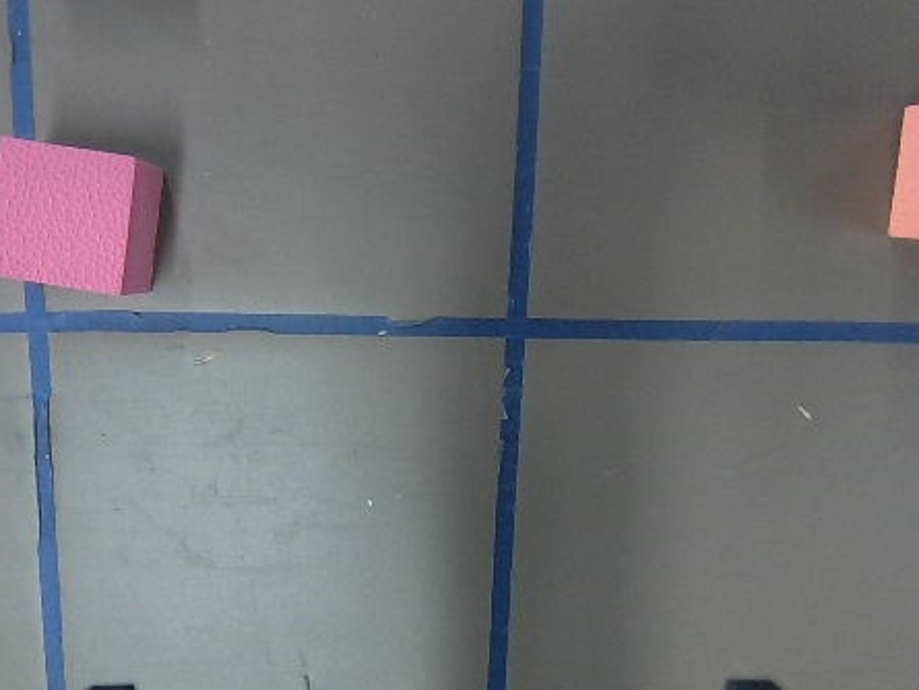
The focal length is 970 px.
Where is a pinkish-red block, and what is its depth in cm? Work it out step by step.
Pixel: (75, 211)
Edge pixels: (63, 285), (84, 150)
Apparent span = √((84 - 63)² + (285 - 150)²) = 137 px
Physical span ≈ 5.8 cm
Depth = focal length · physical span / apparent span = 970 · 5.8 / 137 = 41.1 cm
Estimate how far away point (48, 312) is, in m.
0.488
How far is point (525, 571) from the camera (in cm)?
51.5
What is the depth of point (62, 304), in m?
0.487
